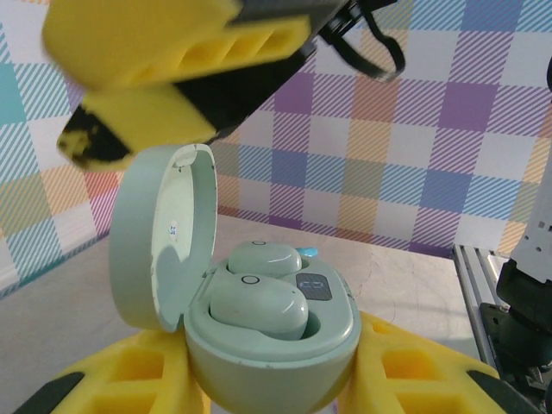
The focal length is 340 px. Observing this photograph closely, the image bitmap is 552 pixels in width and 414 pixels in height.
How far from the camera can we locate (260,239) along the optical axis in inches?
29.14

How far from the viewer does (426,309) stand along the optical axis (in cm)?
55.2

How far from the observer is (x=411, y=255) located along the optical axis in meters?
0.702

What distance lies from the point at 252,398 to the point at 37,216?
682 millimetres

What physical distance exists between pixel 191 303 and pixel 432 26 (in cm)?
73.3

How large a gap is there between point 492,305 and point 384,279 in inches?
6.89

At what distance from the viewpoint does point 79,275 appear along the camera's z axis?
59.5 cm

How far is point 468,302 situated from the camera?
0.576m

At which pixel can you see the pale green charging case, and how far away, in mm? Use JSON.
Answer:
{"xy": [285, 354], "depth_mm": 58}

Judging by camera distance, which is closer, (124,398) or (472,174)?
(124,398)

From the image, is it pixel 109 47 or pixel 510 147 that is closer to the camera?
pixel 109 47

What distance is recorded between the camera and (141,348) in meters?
0.066

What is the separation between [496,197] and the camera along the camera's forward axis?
27.29 inches

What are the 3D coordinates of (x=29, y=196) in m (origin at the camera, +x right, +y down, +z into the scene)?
(-0.419, -0.021, 0.582)

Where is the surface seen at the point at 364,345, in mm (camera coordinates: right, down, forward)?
(19, 27, 67)

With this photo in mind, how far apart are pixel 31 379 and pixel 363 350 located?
49.2 centimetres

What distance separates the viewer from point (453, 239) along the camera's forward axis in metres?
0.753

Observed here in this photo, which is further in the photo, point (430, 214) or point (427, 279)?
point (430, 214)
